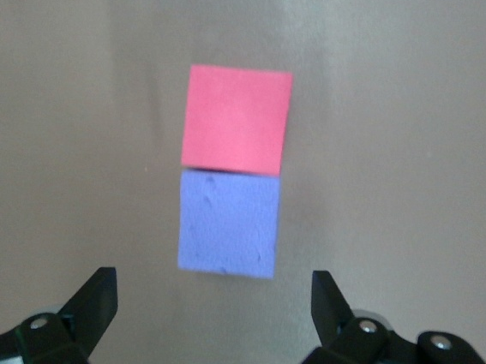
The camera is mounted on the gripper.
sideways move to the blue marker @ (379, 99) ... Not visible.
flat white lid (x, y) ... Not in view.
purple block (x, y) ... (228, 223)
